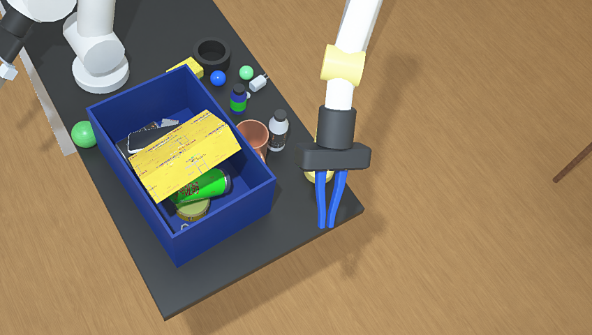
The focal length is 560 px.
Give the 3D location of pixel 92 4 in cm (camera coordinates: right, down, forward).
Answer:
(-46.7, -37.4, 128.4)

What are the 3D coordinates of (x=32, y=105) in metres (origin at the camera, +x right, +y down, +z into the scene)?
(-1.191, -0.279, 2.531)

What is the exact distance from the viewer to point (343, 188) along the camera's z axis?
985mm

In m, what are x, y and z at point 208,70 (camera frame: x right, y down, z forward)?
(-0.242, -0.269, 1.545)

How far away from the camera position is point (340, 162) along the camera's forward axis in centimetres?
94.6

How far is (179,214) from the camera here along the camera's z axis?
4.309ft

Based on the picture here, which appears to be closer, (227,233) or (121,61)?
(227,233)

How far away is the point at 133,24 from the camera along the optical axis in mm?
1627

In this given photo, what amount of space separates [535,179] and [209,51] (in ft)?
5.870

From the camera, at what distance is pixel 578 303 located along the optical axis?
2.371 m

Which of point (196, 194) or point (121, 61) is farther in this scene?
point (121, 61)

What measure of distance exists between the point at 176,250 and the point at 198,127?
26.8 cm

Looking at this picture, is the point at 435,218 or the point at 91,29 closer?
the point at 91,29

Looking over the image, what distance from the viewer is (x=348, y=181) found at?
8.313ft

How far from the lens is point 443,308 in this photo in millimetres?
2284

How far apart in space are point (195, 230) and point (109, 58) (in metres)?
0.538

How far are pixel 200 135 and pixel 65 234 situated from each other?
1.354 metres

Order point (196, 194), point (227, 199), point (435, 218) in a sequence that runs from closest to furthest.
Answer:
point (196, 194) → point (227, 199) → point (435, 218)

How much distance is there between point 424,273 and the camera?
2.353m

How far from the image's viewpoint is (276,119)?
136.4 centimetres

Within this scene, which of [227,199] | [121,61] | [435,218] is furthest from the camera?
[435,218]

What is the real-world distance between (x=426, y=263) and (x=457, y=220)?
27.2cm

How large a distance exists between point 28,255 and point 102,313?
1.267 ft
